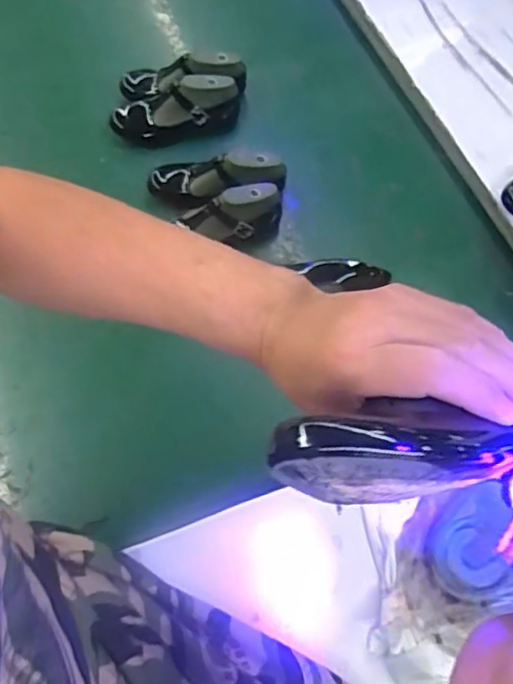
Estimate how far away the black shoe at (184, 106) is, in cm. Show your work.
Edges: (109, 125), (243, 95)
Actual size parallel to the image plane ≈ 21.0 cm
Apparent size = √((243 − 109)² + (125 − 95)²) = 137 px
Focal length ≈ 610 px
Distance from the camera = focal length × actual size ÷ apparent size = 610 × 21.0 ÷ 137 = 93.5 cm
